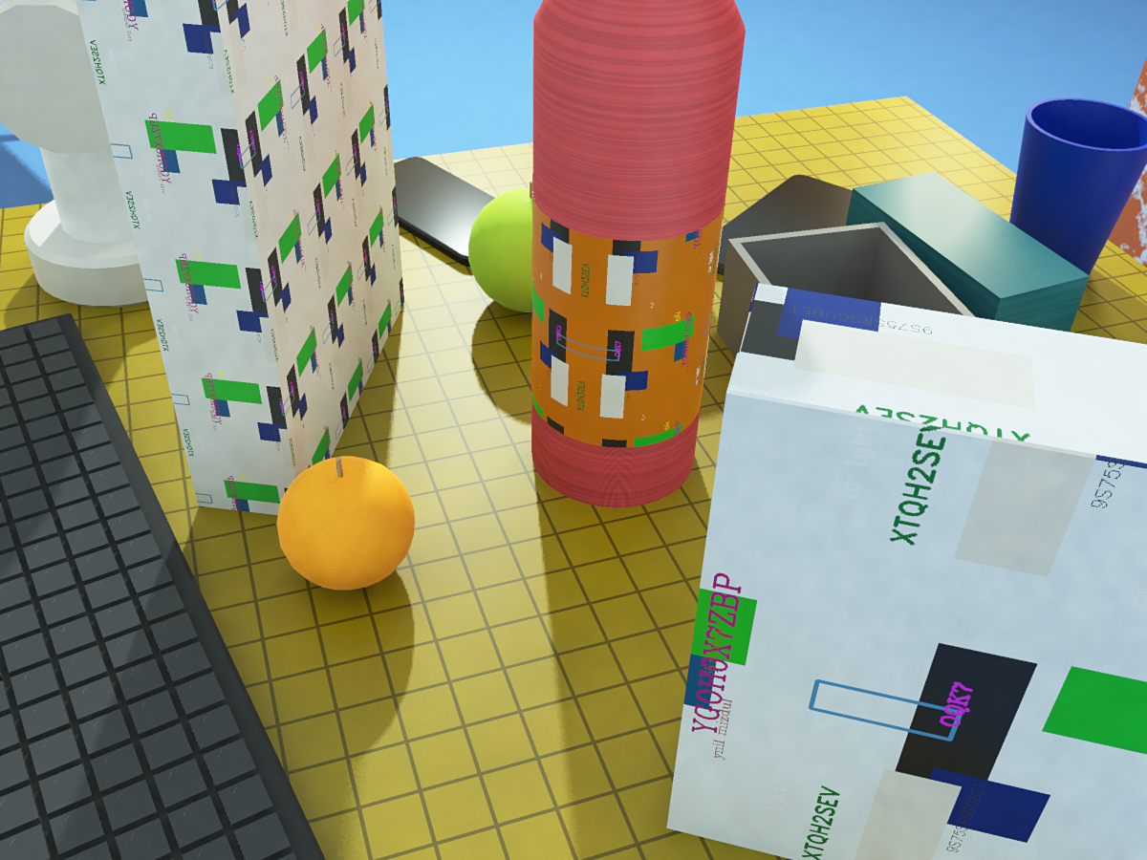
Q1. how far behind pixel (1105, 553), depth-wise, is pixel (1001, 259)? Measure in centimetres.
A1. approx. 34.5 cm

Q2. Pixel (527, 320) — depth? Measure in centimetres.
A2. approx. 72.0 cm

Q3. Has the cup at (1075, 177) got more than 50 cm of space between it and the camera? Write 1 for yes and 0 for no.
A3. 1

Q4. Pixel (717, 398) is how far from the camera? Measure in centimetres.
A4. approx. 66.1 cm

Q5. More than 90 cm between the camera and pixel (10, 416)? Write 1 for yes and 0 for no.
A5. 0

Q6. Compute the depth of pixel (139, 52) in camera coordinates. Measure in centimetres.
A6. approx. 43.0 cm

